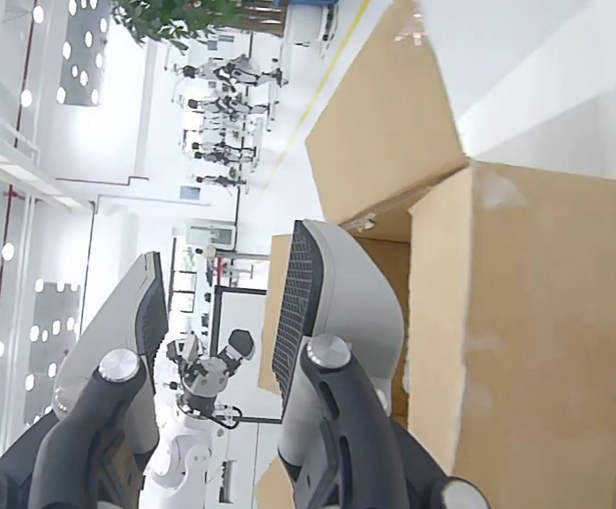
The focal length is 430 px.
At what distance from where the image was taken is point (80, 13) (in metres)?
6.147

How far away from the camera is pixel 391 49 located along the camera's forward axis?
31.3 centimetres

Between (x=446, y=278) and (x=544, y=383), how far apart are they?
0.081 m

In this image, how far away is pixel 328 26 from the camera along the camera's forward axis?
3529mm

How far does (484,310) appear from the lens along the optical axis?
0.920ft

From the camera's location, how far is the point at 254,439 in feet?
3.840

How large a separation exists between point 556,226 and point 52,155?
729.4 cm

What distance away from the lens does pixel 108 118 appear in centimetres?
629.4

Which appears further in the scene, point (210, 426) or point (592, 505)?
point (210, 426)

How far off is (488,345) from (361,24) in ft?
9.889

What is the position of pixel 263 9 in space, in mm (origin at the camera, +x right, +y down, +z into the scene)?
(-339, -1960, 3426)

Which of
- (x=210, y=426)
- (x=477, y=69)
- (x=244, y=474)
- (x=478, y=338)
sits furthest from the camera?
(x=477, y=69)

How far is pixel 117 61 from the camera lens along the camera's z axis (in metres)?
6.312

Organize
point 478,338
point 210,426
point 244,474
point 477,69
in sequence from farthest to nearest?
point 477,69, point 244,474, point 210,426, point 478,338

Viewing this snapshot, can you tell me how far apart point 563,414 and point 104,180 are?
273.76 inches

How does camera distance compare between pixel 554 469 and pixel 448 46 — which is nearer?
pixel 554 469

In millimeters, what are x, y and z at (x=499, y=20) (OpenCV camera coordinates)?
(656, -784, 1553)

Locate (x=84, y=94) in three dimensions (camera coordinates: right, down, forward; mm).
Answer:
(-3464, -2440, 6200)

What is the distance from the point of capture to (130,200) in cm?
638.2

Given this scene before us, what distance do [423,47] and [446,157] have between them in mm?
71

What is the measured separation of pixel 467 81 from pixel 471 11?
27.4 cm

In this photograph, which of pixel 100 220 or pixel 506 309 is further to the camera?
pixel 100 220

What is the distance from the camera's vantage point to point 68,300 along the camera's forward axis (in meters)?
6.237
